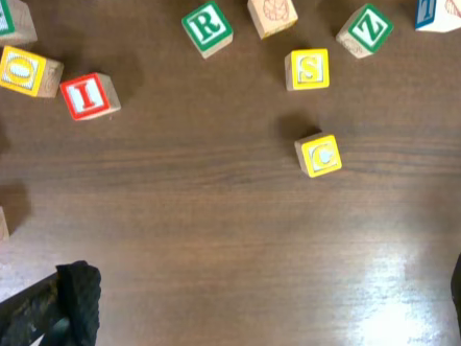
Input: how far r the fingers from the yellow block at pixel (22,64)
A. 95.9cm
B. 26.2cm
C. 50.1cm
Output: B.
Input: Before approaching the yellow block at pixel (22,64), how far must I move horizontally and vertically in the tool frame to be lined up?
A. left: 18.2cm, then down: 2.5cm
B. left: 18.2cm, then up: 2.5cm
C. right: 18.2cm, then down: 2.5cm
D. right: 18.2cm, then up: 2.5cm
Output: B.
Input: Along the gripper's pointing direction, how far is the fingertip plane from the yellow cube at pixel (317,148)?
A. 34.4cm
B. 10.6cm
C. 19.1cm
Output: C.
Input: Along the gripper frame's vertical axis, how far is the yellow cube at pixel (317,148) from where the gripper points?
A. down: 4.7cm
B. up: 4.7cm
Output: A.
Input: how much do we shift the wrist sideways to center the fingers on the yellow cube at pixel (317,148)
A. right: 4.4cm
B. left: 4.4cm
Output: A.
